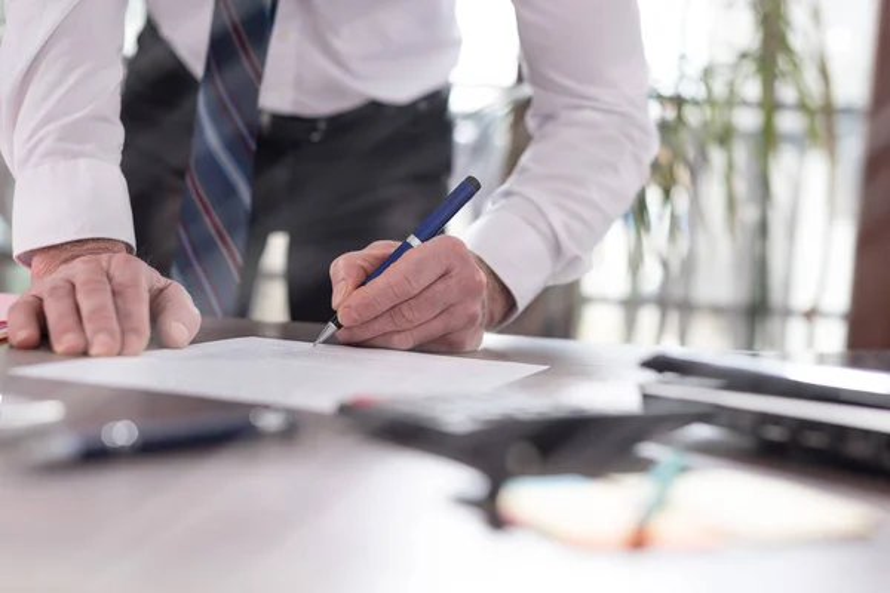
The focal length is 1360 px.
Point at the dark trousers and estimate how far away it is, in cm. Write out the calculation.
Position in the image: (288, 174)
Endpoints: (125, 150), (442, 197)
Size in the image = sqrt((442 - 125)^2 + (197 - 150)^2) = 320 px
Physical size ≈ 31.7 cm
Depth = focal length * physical size / size in the image = 1360 * 31.7 / 320 = 134.7 cm
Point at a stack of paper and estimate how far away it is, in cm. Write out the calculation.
Position in the image: (288, 374)
Endpoints: (17, 369), (542, 369)
Size in the image = 542 - 17 = 525 px
Physical size ≈ 32.0 cm
Depth = focal length * physical size / size in the image = 1360 * 32.0 / 525 = 82.9 cm
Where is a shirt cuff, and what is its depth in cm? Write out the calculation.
Position in the image: (70, 206)
Endpoints: (12, 218), (128, 194)
Size in the image = sqrt((128 - 12)^2 + (218 - 194)^2) = 118 px
Physical size ≈ 9.6 cm
Depth = focal length * physical size / size in the image = 1360 * 9.6 / 118 = 110.6 cm
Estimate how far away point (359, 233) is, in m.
1.370
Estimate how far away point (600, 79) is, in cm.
126.6
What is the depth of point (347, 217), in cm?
136.1
